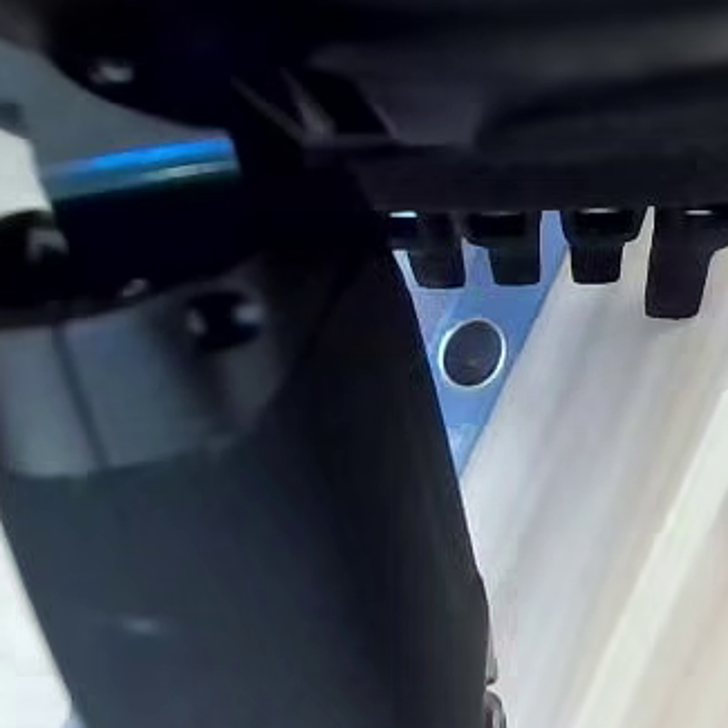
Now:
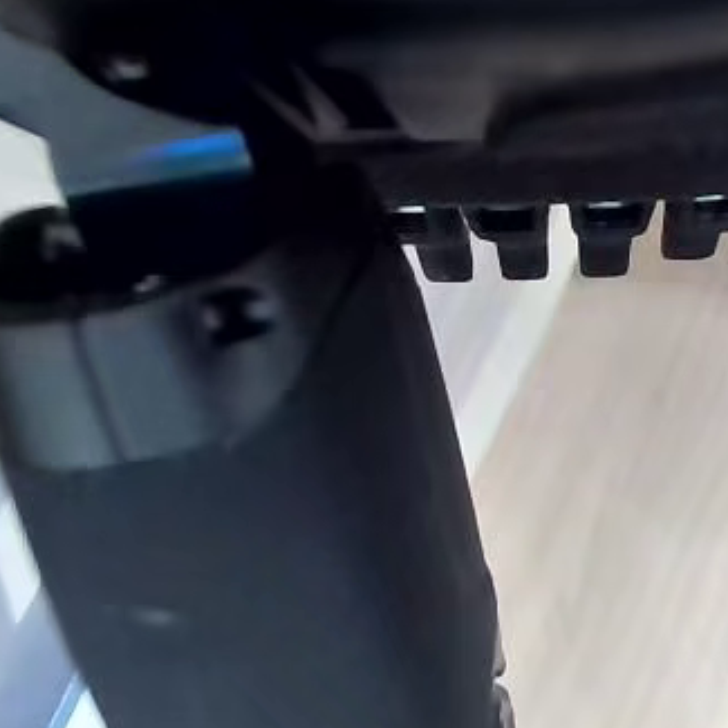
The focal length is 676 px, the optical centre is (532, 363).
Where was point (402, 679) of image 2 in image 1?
on the gripper
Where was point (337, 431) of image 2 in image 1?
on the gripper
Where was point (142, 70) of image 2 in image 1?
on the gripper
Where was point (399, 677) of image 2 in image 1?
on the gripper
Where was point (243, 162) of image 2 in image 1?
on the gripper
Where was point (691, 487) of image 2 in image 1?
out of view
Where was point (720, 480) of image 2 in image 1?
out of view
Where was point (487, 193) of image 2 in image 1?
on the gripper
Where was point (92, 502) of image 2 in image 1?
on the gripper
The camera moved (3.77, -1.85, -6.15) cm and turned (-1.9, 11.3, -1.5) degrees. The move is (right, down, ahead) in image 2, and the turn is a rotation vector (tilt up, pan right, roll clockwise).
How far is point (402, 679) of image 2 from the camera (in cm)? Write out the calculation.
Same point in image 1: it moves with the camera, so can't triangulate
Estimated depth: about 6.0 cm
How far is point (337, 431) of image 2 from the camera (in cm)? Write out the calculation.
Same point in image 1: it moves with the camera, so can't triangulate
Estimated depth: about 5.4 cm
